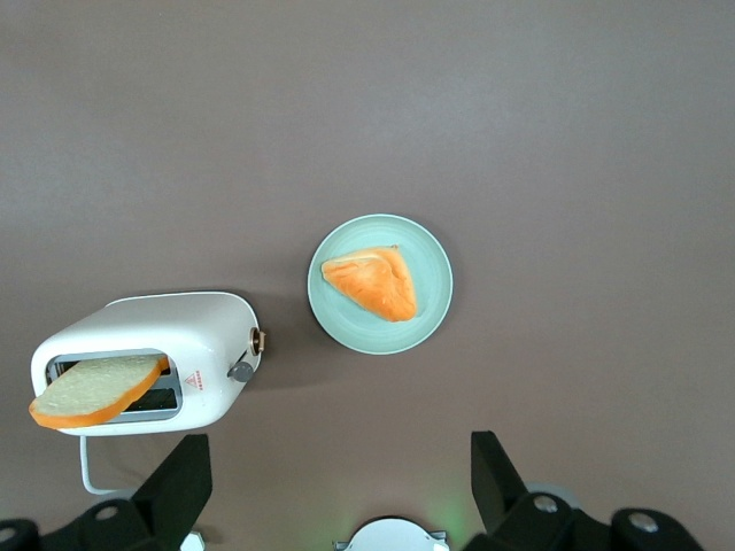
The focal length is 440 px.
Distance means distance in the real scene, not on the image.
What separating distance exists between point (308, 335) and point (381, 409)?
6.32 inches

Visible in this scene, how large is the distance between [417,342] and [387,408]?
12.4cm

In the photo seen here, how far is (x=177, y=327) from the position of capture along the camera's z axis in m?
0.49

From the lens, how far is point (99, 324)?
1.711ft

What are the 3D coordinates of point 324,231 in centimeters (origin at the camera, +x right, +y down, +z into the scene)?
(-6.7, -6.3, 61.7)

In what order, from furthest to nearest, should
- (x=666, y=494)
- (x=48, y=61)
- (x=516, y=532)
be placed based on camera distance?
1. (x=666, y=494)
2. (x=48, y=61)
3. (x=516, y=532)

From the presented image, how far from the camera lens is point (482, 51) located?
56.5cm

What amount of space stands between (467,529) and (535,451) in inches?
6.93

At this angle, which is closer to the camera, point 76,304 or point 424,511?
point 76,304

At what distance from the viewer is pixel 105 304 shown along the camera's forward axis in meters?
0.64

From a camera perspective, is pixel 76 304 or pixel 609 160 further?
pixel 76 304

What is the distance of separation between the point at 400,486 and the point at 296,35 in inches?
26.61

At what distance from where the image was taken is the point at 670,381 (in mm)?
663

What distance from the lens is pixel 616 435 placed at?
683 mm

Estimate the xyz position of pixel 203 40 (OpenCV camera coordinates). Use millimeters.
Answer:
(-217, -304, 565)

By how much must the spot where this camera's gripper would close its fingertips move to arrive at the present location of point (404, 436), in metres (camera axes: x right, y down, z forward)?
(0.060, 0.196, 0.531)

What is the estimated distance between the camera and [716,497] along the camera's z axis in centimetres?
70.5

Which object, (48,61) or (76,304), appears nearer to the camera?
(48,61)

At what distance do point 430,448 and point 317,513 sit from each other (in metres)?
0.22

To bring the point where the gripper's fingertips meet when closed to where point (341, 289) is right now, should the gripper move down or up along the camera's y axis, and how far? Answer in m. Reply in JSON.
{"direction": "up", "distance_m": 0.035}

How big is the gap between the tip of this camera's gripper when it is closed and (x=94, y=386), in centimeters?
42.1

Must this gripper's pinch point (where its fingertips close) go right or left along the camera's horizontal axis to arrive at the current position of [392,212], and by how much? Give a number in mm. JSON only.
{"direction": "right", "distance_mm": 37}

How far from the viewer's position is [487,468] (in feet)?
0.38

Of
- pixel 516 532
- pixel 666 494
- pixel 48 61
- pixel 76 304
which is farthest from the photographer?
pixel 666 494

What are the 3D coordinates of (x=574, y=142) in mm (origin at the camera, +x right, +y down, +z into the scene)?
(271, -179, 589)

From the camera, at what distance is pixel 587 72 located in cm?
57.0

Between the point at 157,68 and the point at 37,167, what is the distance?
0.719 ft
